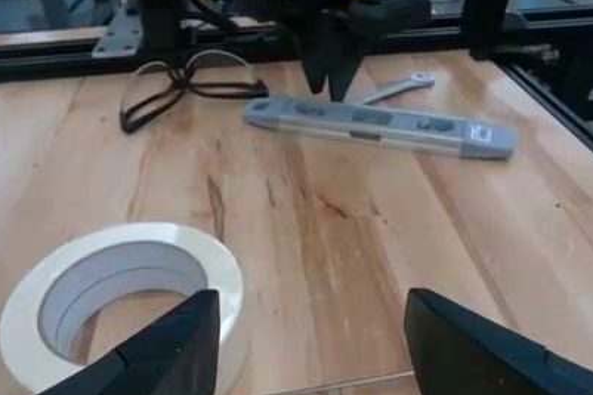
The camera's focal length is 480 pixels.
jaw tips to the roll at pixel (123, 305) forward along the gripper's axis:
147 millimetres
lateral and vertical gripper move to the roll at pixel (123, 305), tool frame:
97 millimetres to the left; 78 millimetres down
